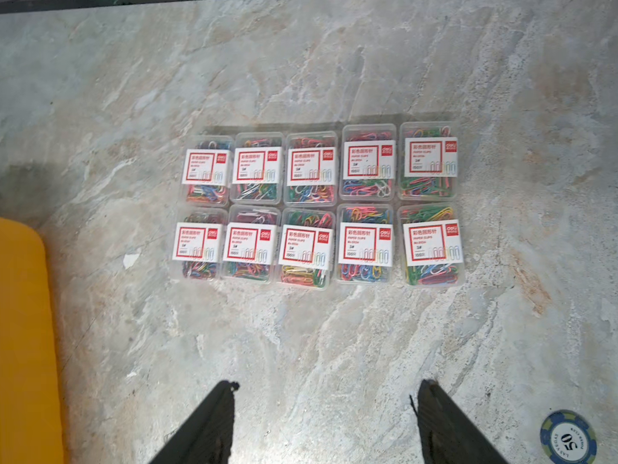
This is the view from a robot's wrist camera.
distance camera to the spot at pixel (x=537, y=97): 10.9 inches.
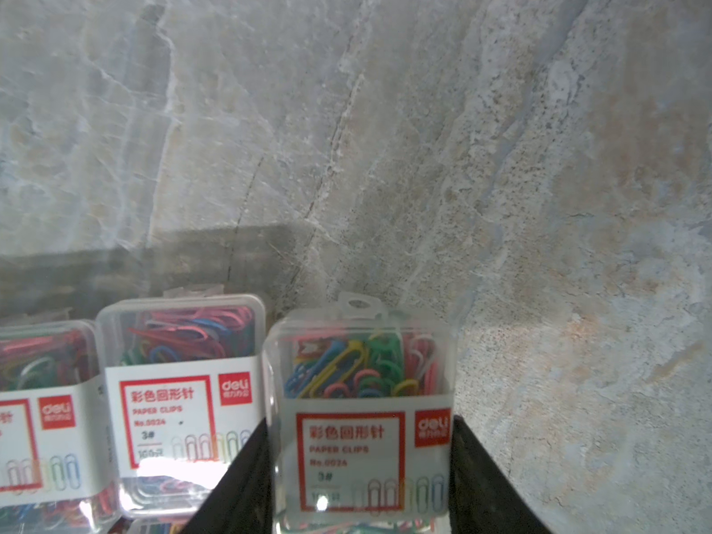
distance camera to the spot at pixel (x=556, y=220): 4.9 inches.
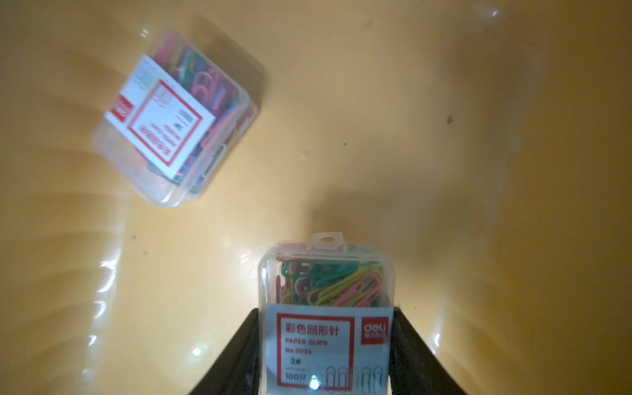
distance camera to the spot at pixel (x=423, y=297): 5.1 inches.
